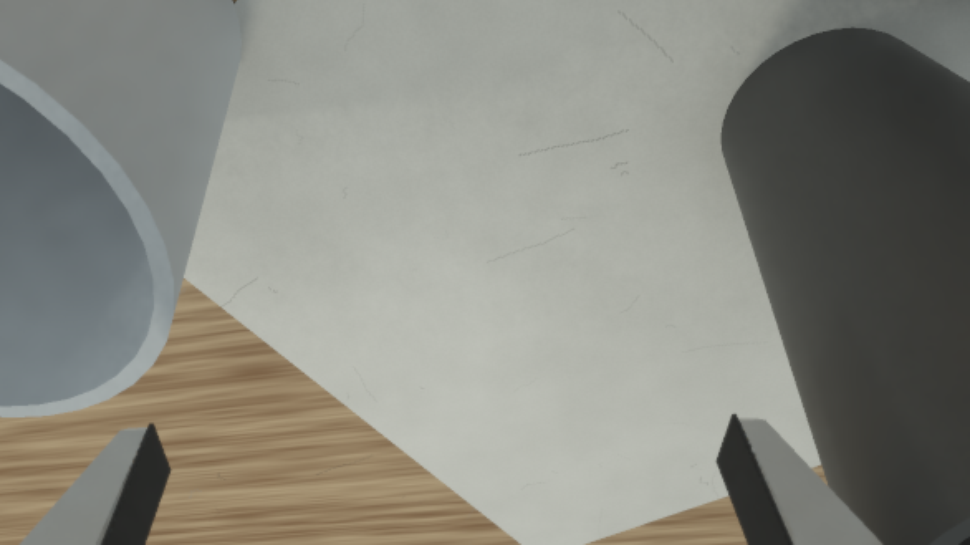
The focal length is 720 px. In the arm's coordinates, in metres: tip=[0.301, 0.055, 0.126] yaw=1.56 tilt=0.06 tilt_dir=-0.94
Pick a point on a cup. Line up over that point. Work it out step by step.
Cup: at (868, 265)
Going straight down, the gripper lands at: (458, 115)
Error right in the picture ~ 0.063 m
Error up in the picture ~ 0.016 m, ignoring height (the point only appears below the landing spot because of the viewpoint)
Picture right, in the arm's axes = (cos(yaw), sin(yaw)) = (cos(1.56), sin(1.56)) = (0.011, 1.000)
Picture up, in the arm's axes = (-sin(yaw), cos(yaw)) = (-1.000, 0.011)
Move = error right * picture right + error up * picture up = 0.063 * (0.011, 1.000) + 0.016 * (-1.000, 0.011) = (-0.015, 0.063) m
Goal = tip + move = (0.301, 0.055) + (-0.015, 0.063) = (0.286, 0.118) m
Length of the move = sqrt((-0.015)**2 + 0.063**2) = 0.065 m
Already lined up (within 0.02 m)? 0.065 >= 0.02, so no
